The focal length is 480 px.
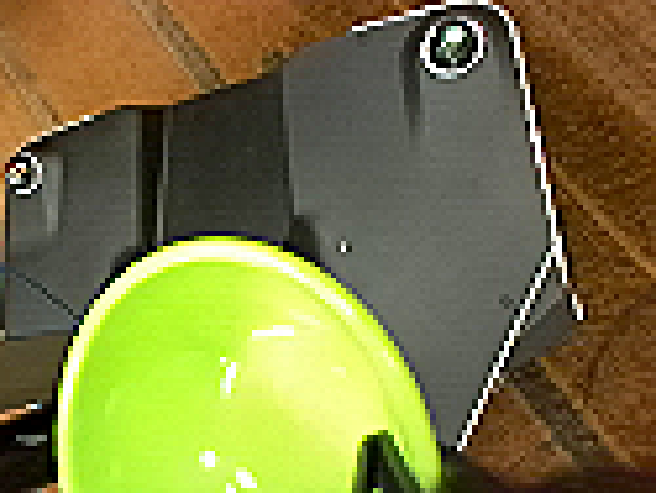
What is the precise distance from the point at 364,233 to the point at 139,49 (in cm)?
72.1

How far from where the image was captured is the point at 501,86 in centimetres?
39.6

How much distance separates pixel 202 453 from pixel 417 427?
79 mm

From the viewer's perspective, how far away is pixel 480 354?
1.211 ft

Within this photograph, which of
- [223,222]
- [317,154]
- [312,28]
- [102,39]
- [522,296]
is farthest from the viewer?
[102,39]

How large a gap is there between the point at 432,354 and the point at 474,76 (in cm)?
23.8

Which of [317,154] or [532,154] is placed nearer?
[532,154]

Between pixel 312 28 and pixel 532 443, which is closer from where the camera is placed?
pixel 532 443

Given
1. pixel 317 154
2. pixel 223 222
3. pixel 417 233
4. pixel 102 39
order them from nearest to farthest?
pixel 417 233
pixel 317 154
pixel 223 222
pixel 102 39

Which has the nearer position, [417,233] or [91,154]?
[417,233]

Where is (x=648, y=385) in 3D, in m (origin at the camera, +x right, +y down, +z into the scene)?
(0.402, 0.175, 0.593)

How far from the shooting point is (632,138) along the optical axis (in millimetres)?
612

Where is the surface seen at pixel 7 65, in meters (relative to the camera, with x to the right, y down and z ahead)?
(-0.694, -0.394, 1.029)

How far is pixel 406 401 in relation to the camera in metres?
0.143

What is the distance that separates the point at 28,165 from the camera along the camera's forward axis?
60.6 cm

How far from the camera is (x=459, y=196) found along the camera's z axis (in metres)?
0.398

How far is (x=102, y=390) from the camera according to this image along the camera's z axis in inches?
6.03

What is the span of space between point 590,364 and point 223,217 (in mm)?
501

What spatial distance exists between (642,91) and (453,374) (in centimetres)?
49.2

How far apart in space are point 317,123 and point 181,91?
510 millimetres

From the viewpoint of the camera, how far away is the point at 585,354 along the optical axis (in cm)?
61.7

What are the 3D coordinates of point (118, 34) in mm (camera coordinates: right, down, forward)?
(-409, -416, 925)

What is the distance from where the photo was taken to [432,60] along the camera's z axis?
16.48 inches
